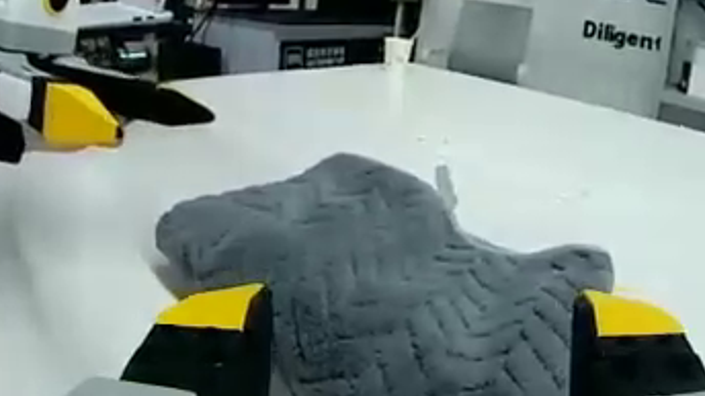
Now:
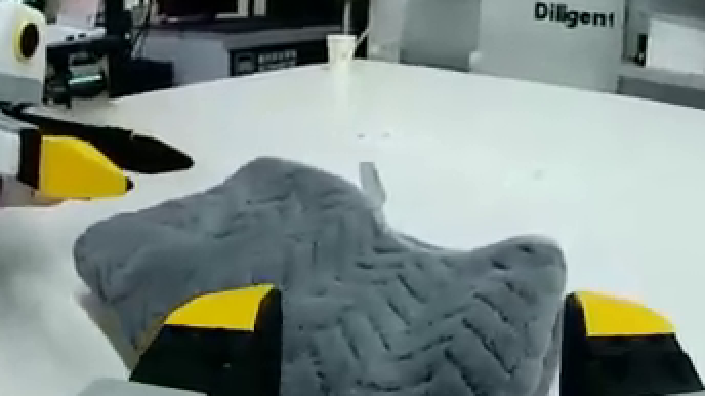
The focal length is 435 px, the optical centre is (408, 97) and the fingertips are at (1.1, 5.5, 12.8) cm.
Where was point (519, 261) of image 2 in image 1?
[575, 264]
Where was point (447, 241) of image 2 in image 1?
[510, 243]
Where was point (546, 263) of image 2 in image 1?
[599, 268]
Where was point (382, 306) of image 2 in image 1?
[458, 293]
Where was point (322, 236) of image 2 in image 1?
[406, 231]
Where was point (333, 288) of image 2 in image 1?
[416, 275]
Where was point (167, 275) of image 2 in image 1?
[259, 256]
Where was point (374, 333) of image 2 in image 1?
[455, 314]
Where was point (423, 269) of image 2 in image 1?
[491, 265]
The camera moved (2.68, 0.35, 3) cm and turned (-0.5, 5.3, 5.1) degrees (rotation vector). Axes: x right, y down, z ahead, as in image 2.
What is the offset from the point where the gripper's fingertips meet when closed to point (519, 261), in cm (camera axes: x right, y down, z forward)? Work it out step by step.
Same point in image 1: (575, 264)
Lens distortion: too large to triangulate
Depth by eye ≈ 19.3 cm
Right of the camera ≈ 5.3 cm
Down from the camera ≈ 7.9 cm
From the fingertips = (right, down, depth) - fingertips = (5.3, 7.9, 19.3) - (1.1, 5.5, 12.8) = (4.2, 2.4, 6.5) cm
Would the fingertips close on that exact spot? no
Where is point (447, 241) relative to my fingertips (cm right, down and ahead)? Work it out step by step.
Same point in image 1: (510, 243)
Lens distortion: too large to triangulate
Depth by eye ≈ 31.8 cm
Right of the camera ≈ 3.0 cm
Down from the camera ≈ 10.9 cm
From the fingertips = (right, down, depth) - fingertips = (3.0, 10.9, 31.8) - (1.1, 5.5, 12.8) = (1.9, 5.4, 19.0) cm
Would the fingertips close on that exact spot? no
